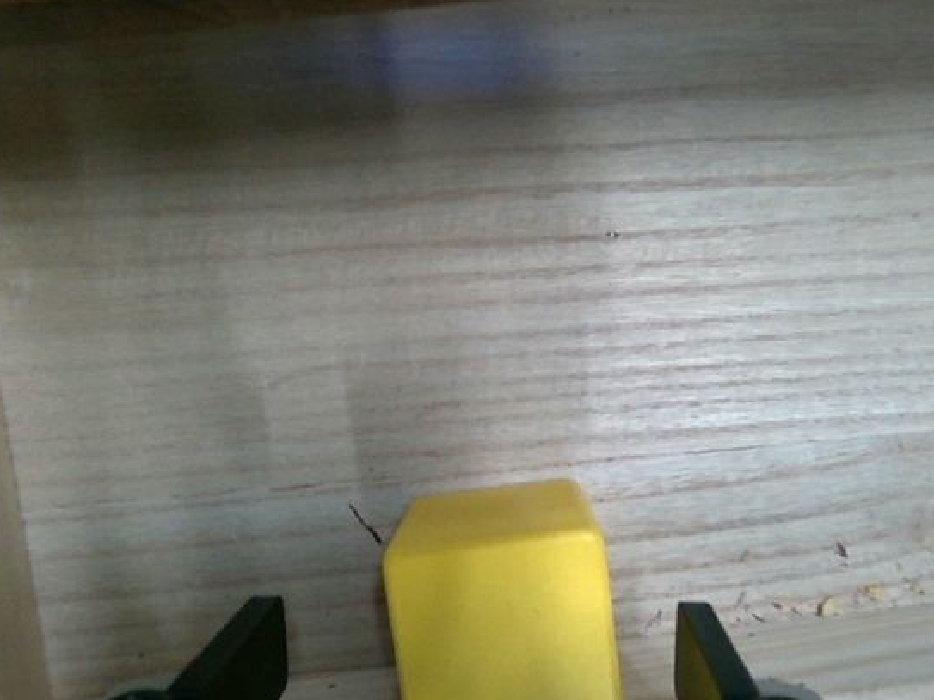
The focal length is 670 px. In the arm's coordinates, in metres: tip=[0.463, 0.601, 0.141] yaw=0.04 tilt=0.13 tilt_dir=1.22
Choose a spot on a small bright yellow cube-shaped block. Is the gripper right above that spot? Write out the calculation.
Small bright yellow cube-shaped block: pixel (497, 580)
Where the gripper would land: (486, 618)
Offset right in the image ≈ 0.003 m
Offset up in the image ≈ 0.015 m
Image right, in the arm's axes = (cos(yaw), sin(yaw)) = (cos(0.04), sin(0.04)) = (0.999, 0.040)
Image up, in the arm's axes = (-sin(yaw), cos(yaw)) = (-0.040, 0.999)
Move = offset right · image right + offset up · image up = 0.003 · (0.999, 0.040) + 0.015 · (-0.040, 0.999) = (0.002, 0.015) m
New position = tip + move = (0.463, 0.601) + (0.002, 0.015) = (0.465, 0.616) m
Length of the move = √(0.002² + 0.015²) = 0.015 m
Lined up (within 0.02 m)? 0.015 < 0.02, so yes
